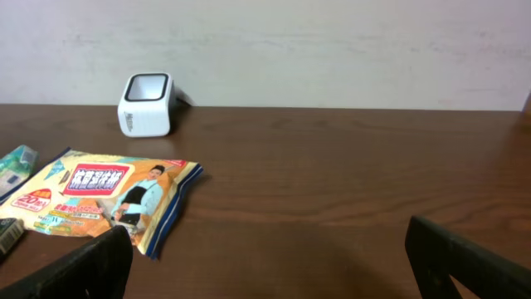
Input: If the only one of the printed snack pouch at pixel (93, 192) and the white barcode scanner left unmoved is the one nearest the lens, is the white barcode scanner left unmoved?
Output: no
Input: To touch the printed snack pouch, would the camera have to travel farther than the white barcode scanner is from it?
Output: no
Input: In standard image coordinates, is the x value of the printed snack pouch less than half the image width?
Output: yes
Input: If I nudge the printed snack pouch horizontally to increase its separation from the gripper, does it move left or right?
Output: left
